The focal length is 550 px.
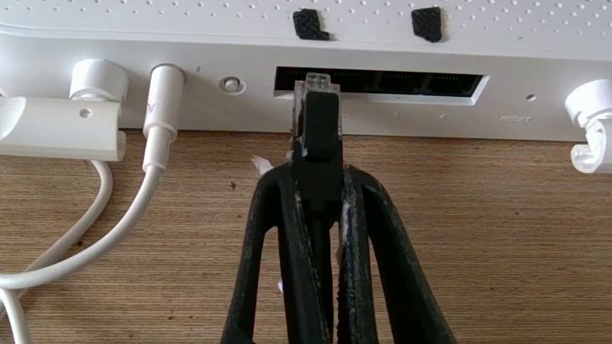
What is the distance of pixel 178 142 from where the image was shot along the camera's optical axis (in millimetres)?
158

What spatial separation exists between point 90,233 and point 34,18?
55 millimetres

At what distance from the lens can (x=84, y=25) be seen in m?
0.13

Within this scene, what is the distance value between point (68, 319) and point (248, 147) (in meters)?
0.07

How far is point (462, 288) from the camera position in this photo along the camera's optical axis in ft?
0.46

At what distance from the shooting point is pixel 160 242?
0.14m

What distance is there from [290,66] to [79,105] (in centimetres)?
5.2

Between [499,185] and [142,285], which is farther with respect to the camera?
[499,185]

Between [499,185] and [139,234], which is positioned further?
[499,185]

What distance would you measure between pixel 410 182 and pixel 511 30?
0.05 meters

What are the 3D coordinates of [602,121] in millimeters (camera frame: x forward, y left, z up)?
(144, -74, 12)

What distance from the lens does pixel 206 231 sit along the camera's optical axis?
0.469ft

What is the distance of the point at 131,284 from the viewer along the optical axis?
0.13 m

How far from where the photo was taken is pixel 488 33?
145mm

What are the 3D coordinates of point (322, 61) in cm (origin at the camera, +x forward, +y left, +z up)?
(14.0, -0.4, 2.7)

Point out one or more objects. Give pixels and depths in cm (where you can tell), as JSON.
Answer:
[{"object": "wood-grain bench", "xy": [573, 301], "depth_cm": 14.3}, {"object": "ethernet cable", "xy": [314, 117]}]

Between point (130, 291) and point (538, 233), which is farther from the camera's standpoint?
point (538, 233)

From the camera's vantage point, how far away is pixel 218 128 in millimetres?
157
